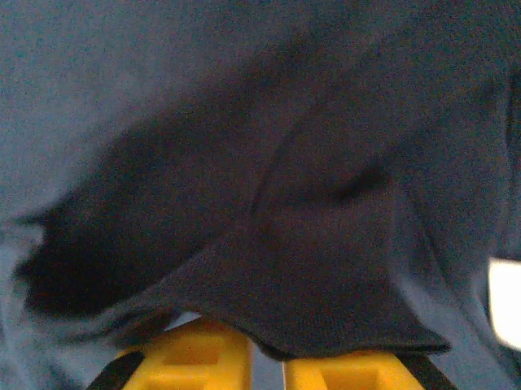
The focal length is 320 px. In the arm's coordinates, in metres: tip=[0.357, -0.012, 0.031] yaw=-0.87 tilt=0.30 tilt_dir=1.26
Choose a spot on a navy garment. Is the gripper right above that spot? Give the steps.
Navy garment: at (291, 172)
Spot straight below the gripper: (273, 289)
Error right in the picture ~ 0.007 m
Error up in the picture ~ 0.040 m
Picture right, in the arm's axes = (cos(yaw), sin(yaw)) = (cos(-0.87), sin(-0.87)) = (0.645, -0.764)
Picture up, in the arm's axes = (-sin(yaw), cos(yaw)) = (0.764, 0.645)
Move = error right * picture right + error up * picture up = 0.007 * (0.645, -0.764) + 0.040 * (0.764, 0.645) = (0.035, 0.020) m
New position = tip + move = (0.357, -0.012) + (0.035, 0.020) = (0.392, 0.008) m
Distance to move = sqrt(0.035**2 + 0.020**2) = 0.040 m
Lined up (within 0.02 m)? 0.040 >= 0.02, so no
